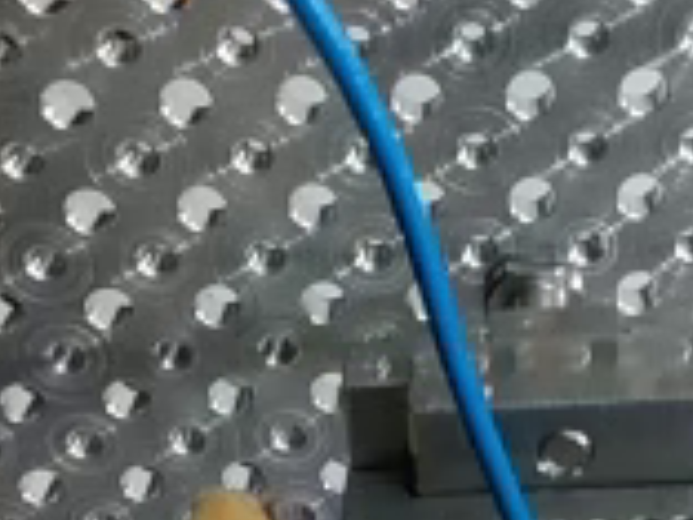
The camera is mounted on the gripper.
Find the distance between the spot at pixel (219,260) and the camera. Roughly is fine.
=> Roughly 26 cm.
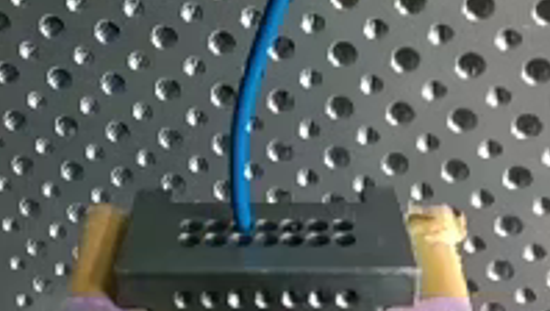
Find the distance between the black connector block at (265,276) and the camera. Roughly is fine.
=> Roughly 11 cm.
